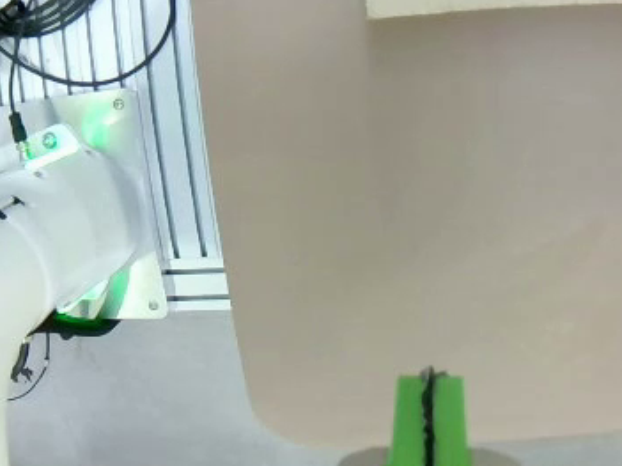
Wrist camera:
The spot at pixel x=135, y=169 lies at roughly 60.6 centimetres from the camera.
The spot at pixel x=142, y=130 lies at roughly 60.1 centimetres from the camera.
The spot at pixel x=397, y=195 lies at roughly 44.0 centimetres from the camera.
The spot at pixel x=69, y=419 lies at roughly 170.8 centimetres from the camera.
The spot at pixel x=406, y=318 lies at roughly 47.1 centimetres from the camera.
The spot at pixel x=208, y=208 lies at roughly 61.7 centimetres from the camera.
Measured from the camera, the spot at pixel x=94, y=349 is 161.7 centimetres away.
